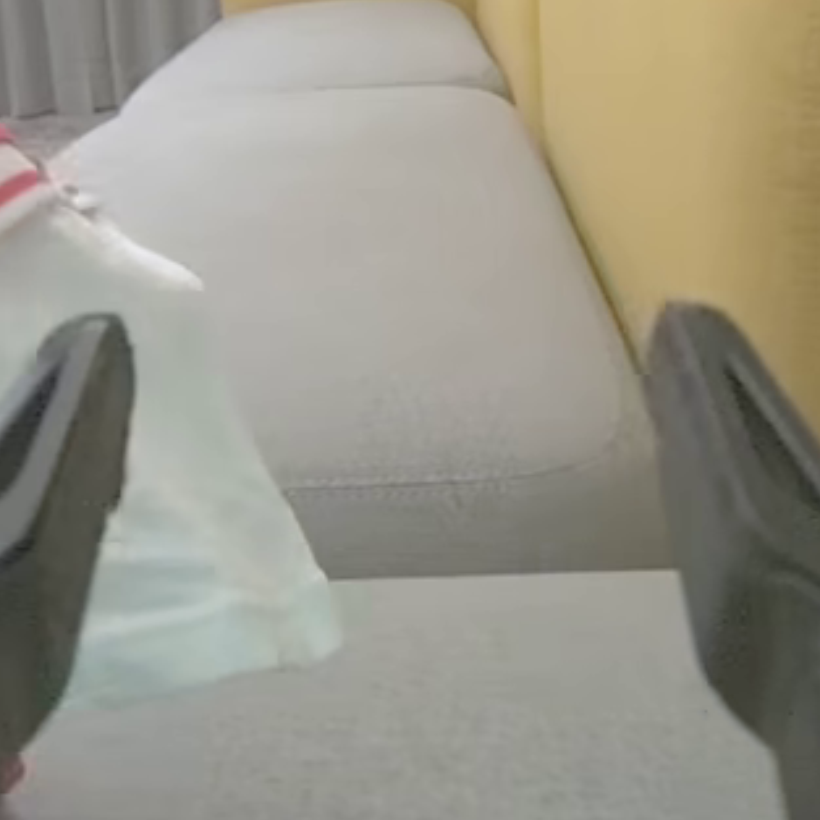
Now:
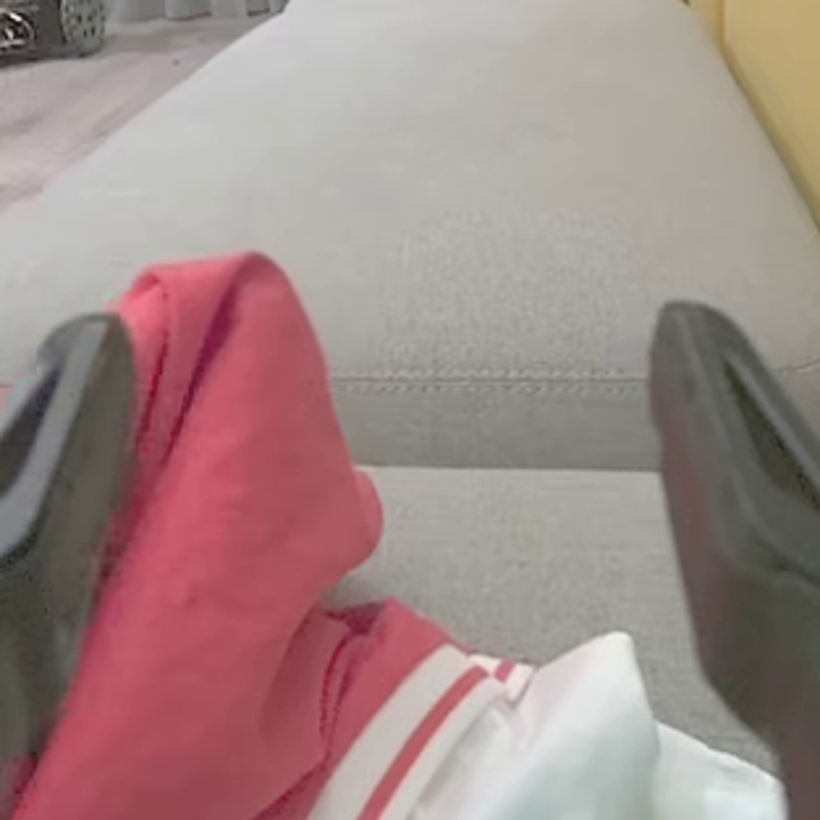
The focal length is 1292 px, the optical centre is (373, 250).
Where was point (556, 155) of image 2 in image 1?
[362, 262]
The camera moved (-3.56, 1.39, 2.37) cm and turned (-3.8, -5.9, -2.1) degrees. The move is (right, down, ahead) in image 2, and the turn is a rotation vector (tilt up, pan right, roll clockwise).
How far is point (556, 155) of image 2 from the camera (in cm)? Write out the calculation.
In image 1: (362, 262)
Lens distortion: small
Corrected for the turn = (362, 262) rotated by (3.8, 5.9, 2.1) degrees = (497, 178)
Parallax in x = 497 - 556 = -59 px
Pixels from centre = 497 - 373 = 124 px
Depth = (focal length × move right - pixels from centre × move ahead) / parallax = (1292 × (-3.56) - 124 × 2.37) / (-59) = (-4599.52 - 293.88) / (-59) = -4893.4 / (-59) = 82.9 cm
